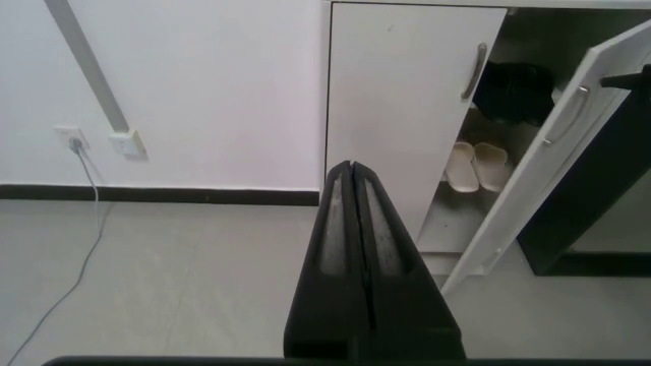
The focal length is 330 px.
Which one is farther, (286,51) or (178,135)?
(178,135)

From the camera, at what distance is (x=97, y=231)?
1.243 meters

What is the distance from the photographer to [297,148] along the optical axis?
3.775 feet

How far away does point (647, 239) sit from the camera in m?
1.096

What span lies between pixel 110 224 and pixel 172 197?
24.2 centimetres

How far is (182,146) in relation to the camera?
3.762ft

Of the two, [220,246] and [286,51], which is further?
[220,246]

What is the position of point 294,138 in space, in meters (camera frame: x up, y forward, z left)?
(0.159, 1.117, 0.096)

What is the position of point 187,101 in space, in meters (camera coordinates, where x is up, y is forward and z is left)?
(0.260, 1.016, 0.413)

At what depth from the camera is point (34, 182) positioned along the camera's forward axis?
1.285m

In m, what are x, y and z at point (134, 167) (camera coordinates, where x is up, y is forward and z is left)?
(0.070, 1.218, 0.689)

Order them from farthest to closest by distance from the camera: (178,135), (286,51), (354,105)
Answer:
1. (178,135)
2. (286,51)
3. (354,105)

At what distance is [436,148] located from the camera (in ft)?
2.432

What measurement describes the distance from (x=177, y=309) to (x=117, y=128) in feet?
2.010

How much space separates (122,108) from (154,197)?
404mm

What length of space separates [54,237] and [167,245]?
1.400 ft

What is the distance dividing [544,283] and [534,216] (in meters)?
0.249

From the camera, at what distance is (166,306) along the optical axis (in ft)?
3.504

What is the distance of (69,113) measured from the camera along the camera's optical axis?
1.054m

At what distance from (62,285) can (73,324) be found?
0.532ft

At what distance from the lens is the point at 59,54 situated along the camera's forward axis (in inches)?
36.04

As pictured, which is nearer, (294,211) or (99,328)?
(99,328)

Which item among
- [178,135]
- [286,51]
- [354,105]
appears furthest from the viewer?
[178,135]
